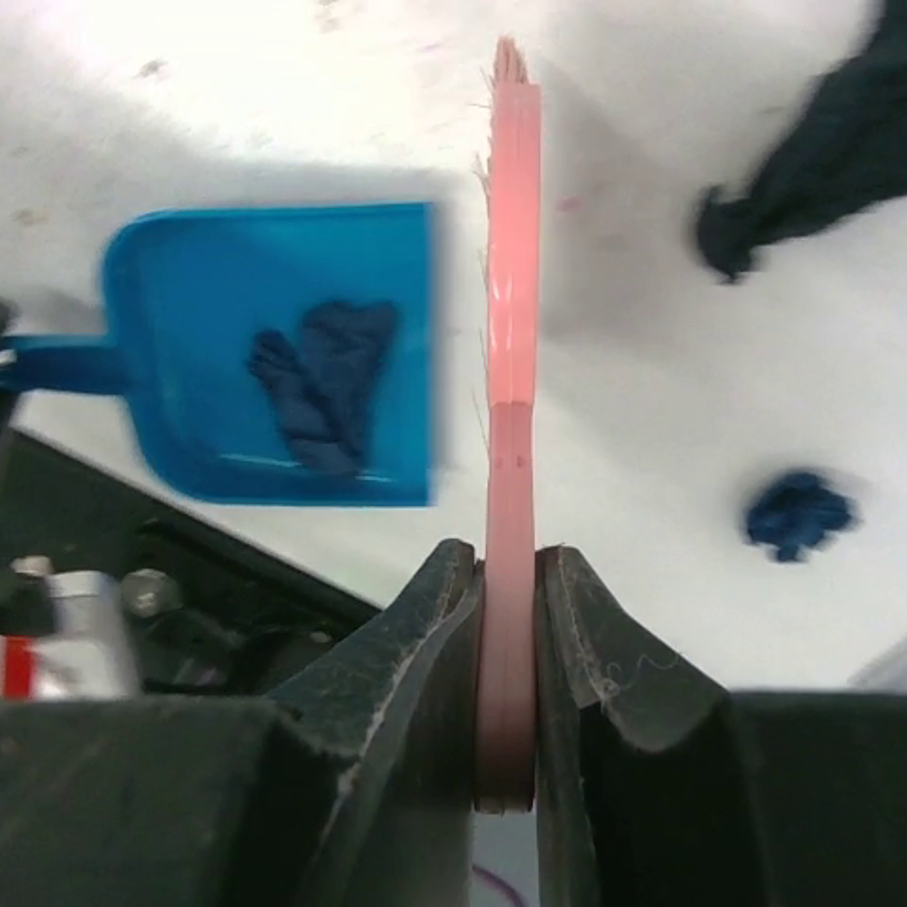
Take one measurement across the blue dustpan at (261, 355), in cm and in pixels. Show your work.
True span ≈ 15.1 cm
Edges: (12, 355), (429, 355)
Span in the image = 429 - 12 = 417 px
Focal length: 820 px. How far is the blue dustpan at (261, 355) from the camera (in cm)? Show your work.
Distance from the camera = focal length * true span / span in the image = 820 * 15.1 / 417 = 29.7 cm
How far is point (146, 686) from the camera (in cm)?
44.2
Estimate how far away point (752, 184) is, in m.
0.284
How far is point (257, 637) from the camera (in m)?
0.403
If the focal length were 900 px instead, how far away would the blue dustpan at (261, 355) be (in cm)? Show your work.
Distance from the camera = focal length * true span / span in the image = 900 * 15.1 / 417 = 32.6 cm
